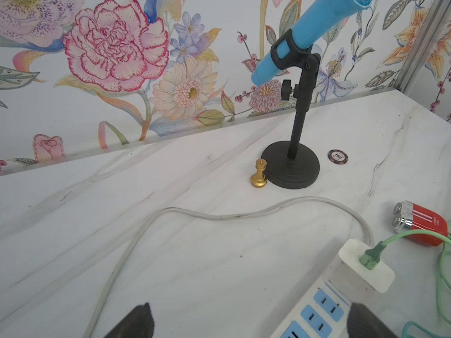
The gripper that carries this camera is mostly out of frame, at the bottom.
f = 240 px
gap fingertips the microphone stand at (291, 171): 34.4 cm.
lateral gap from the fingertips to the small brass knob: Right: 1.2 cm.
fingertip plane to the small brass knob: 30.8 cm.
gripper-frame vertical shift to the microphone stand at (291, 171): Down: 8.7 cm.
